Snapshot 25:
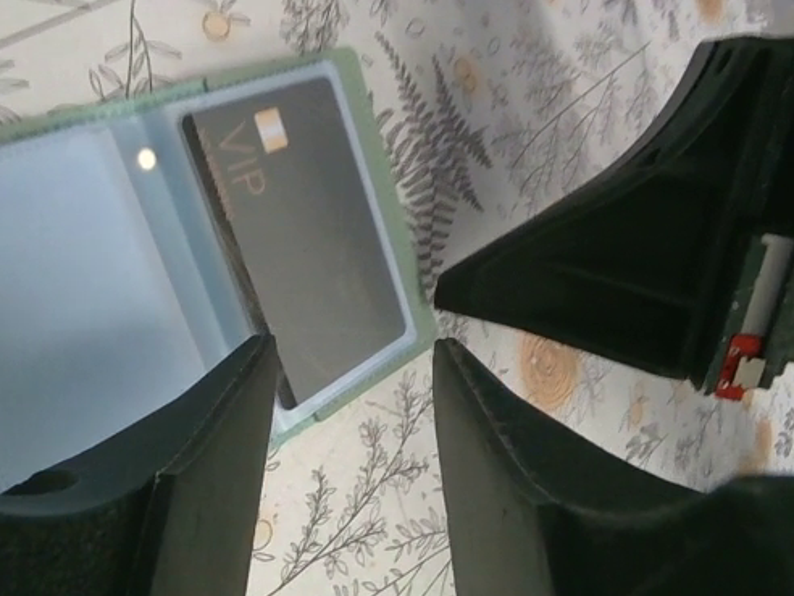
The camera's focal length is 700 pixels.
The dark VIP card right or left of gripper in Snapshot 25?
left
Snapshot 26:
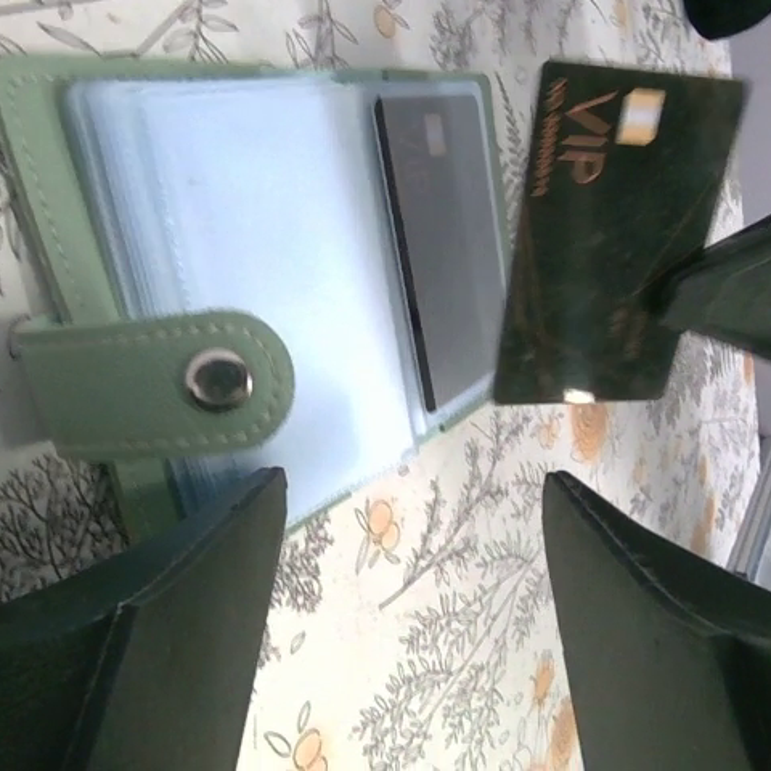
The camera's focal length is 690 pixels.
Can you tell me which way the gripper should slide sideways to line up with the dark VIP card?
right
